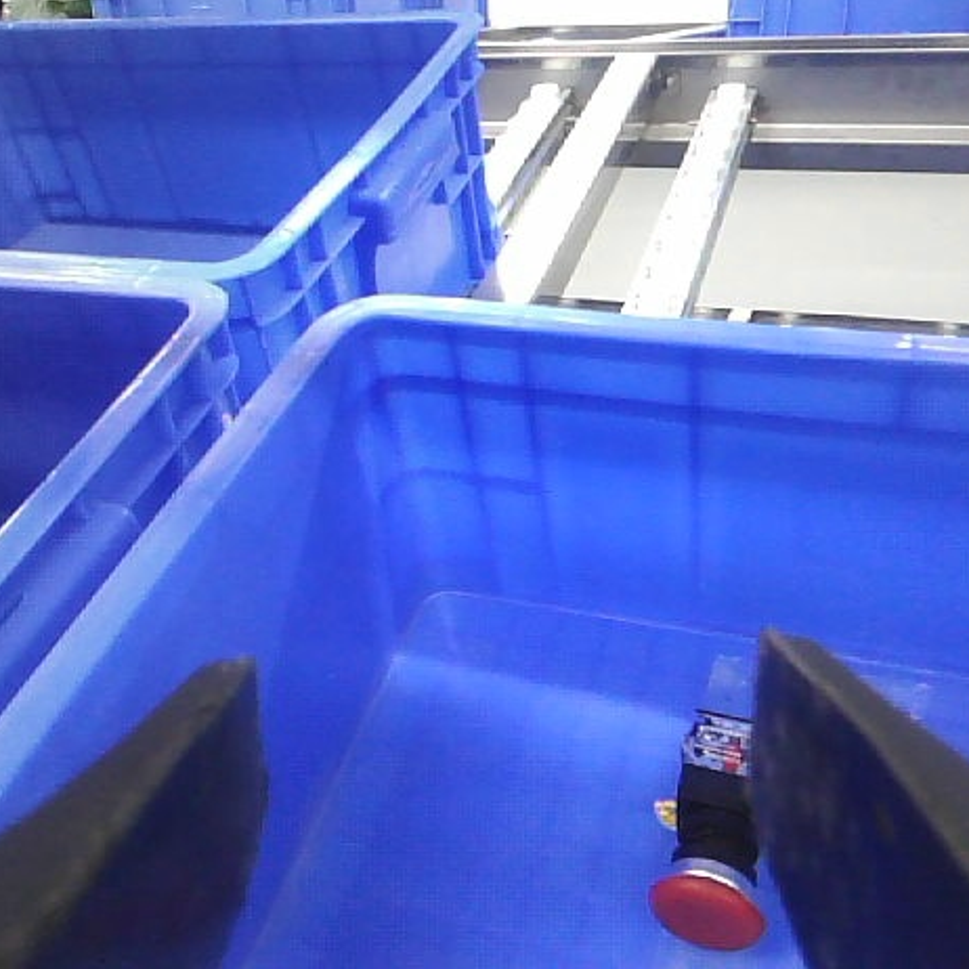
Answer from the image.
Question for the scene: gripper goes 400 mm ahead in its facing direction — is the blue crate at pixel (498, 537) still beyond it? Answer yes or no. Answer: no
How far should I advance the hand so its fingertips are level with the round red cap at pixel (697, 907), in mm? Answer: 156
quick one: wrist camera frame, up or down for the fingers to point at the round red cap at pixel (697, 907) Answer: down
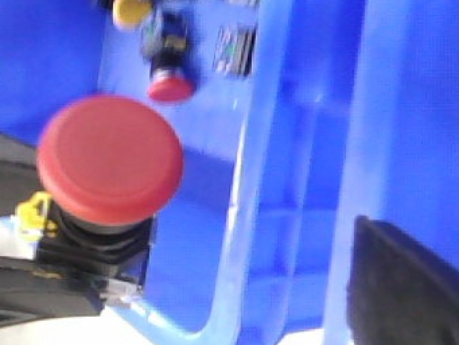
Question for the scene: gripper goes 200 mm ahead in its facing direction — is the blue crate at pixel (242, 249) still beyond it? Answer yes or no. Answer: no
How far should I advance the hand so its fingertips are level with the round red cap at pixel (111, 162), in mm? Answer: 50
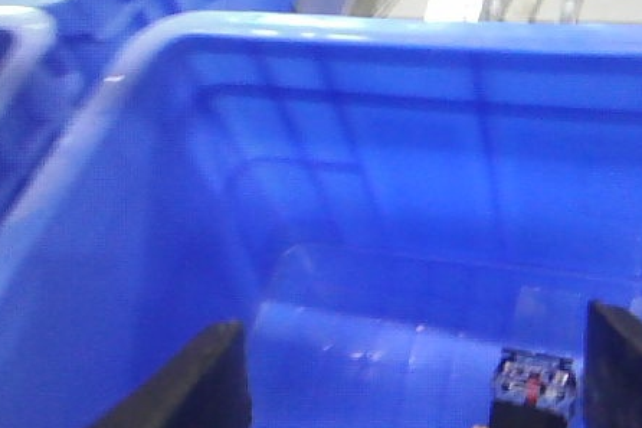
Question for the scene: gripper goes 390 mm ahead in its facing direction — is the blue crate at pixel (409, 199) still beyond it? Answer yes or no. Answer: no
